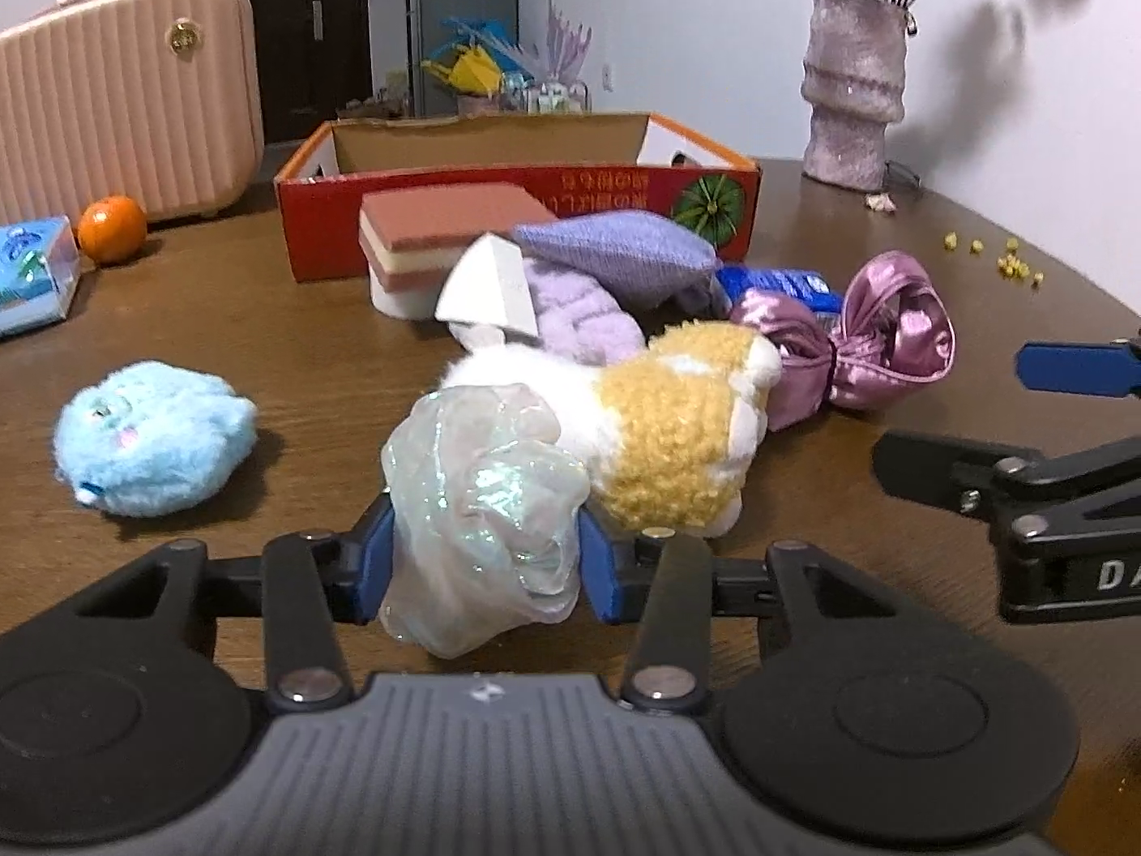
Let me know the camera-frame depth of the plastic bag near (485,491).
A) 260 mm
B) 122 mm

B) 122 mm

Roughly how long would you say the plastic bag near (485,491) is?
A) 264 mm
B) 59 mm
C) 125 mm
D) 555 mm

B) 59 mm

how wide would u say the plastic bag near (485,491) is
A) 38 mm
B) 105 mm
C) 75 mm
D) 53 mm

A) 38 mm

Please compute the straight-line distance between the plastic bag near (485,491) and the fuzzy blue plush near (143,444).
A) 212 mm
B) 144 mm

B) 144 mm

